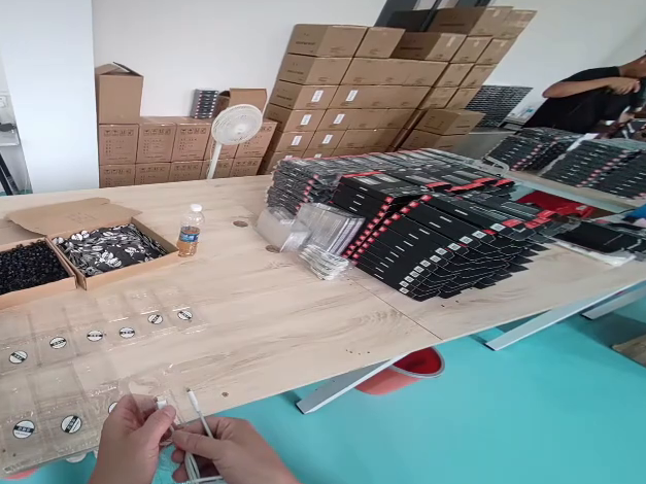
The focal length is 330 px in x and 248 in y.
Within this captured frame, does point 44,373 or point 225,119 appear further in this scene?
point 225,119

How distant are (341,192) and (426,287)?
0.42m

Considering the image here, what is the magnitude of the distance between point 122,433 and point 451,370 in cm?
210.1

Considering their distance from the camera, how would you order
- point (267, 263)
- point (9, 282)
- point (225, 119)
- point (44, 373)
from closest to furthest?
point (44, 373) → point (9, 282) → point (267, 263) → point (225, 119)

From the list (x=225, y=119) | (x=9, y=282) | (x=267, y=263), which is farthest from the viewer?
(x=225, y=119)

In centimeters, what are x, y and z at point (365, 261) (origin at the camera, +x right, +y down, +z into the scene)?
(11.7, 8.2, 121.5)

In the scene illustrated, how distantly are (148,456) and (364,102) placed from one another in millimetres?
3841

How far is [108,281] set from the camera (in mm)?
727

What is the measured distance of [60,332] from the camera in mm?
554

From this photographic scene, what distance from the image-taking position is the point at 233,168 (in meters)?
3.19

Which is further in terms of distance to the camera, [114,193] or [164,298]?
[114,193]

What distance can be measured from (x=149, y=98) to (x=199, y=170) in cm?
82.5

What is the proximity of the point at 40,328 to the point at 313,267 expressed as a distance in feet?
2.68

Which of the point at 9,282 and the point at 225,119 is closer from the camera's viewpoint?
the point at 9,282

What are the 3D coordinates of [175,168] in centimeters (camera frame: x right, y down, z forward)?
(-109.8, -84.4, 262.4)

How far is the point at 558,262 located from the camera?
1.68m

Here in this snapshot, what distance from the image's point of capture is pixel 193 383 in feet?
1.99

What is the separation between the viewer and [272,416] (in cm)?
133.0

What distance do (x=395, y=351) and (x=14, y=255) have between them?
100.8cm

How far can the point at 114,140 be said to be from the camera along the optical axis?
2.05 meters

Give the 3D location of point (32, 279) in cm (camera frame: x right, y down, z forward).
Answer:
(-67.3, 12.1, 61.9)

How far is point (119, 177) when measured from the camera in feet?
7.63

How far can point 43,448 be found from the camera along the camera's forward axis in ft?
1.23
